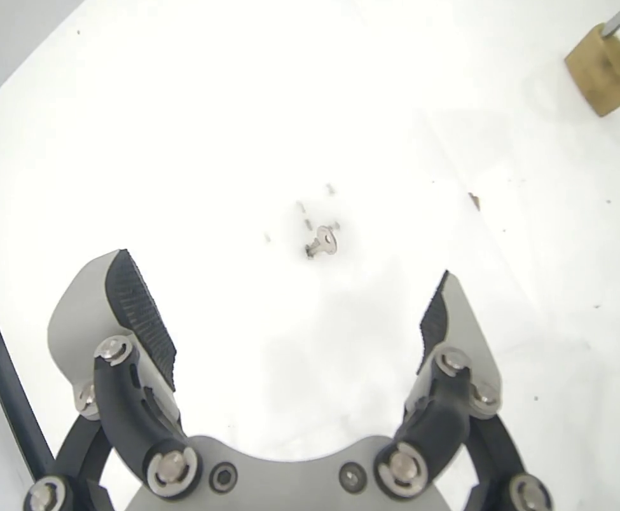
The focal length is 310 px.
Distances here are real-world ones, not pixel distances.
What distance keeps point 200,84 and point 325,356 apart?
24.3cm

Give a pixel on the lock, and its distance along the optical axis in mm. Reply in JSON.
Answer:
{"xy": [607, 74], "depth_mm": 167}

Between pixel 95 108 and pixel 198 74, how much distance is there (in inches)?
4.22

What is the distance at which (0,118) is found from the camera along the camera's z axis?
0.950 ft

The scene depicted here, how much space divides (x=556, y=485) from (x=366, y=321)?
0.172m

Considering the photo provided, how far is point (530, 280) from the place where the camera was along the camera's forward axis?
199 millimetres

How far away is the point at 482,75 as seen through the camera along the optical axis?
208 millimetres

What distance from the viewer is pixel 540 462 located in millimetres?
197

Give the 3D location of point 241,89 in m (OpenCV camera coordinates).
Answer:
(-0.054, -0.133, 0.242)

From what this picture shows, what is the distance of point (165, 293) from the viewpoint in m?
0.255

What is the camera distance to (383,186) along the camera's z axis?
0.219 metres

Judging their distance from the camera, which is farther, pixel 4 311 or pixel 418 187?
pixel 4 311

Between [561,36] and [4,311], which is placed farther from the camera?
[4,311]

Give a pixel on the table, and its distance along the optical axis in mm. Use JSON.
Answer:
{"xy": [199, 83], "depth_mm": 249}

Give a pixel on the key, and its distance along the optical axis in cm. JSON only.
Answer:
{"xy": [322, 241], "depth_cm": 22.7}

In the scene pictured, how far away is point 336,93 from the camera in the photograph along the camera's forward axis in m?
0.227

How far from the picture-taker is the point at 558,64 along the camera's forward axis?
7.86 inches

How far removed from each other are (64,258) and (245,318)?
0.193 metres

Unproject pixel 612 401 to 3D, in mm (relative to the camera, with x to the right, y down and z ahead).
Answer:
(200, 96, 189)
